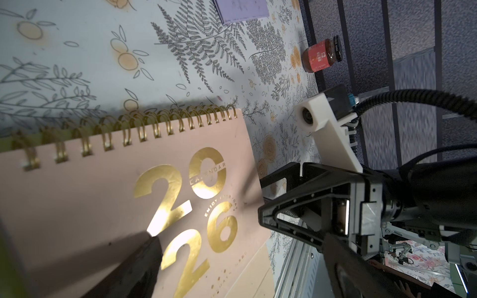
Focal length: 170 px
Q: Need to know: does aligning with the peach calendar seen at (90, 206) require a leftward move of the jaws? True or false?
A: True
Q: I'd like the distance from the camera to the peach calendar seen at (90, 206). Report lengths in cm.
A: About 8.0 centimetres
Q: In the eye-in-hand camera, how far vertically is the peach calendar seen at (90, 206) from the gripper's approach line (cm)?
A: 2.8 centimetres up
